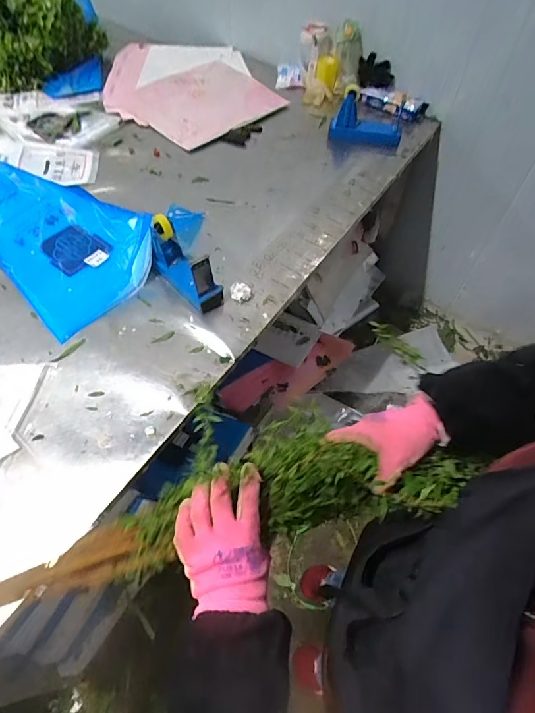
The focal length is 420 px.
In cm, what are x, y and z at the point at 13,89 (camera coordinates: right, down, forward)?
(-76.0, -79.8, 125.6)

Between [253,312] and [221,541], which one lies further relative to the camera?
[253,312]

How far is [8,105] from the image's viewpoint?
123.4 centimetres

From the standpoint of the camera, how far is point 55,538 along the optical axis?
640 mm

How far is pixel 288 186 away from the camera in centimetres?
108.3

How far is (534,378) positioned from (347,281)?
1.27m

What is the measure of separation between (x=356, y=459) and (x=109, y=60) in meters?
1.60

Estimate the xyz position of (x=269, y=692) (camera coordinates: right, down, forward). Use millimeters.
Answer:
(1, 266, 333)

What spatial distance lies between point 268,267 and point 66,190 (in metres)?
0.55

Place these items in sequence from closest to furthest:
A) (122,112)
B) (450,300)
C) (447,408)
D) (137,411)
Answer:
(447,408)
(137,411)
(122,112)
(450,300)

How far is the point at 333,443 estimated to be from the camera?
19.45 inches

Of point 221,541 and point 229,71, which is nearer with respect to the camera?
point 221,541

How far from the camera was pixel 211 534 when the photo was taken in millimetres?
403

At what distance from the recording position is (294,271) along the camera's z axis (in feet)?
3.19

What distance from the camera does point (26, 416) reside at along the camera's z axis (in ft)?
2.42

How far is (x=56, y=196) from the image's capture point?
102.0 centimetres

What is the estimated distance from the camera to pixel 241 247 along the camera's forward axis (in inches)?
38.34

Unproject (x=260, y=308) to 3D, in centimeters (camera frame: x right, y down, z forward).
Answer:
(-1.5, -10.4, 90.1)

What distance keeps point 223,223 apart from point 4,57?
86.9 centimetres

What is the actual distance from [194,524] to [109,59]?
161.8cm

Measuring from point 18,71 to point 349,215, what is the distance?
3.504ft

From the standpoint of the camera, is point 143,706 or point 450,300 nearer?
point 143,706

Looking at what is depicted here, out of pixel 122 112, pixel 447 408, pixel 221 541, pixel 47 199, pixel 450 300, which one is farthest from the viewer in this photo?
pixel 450 300
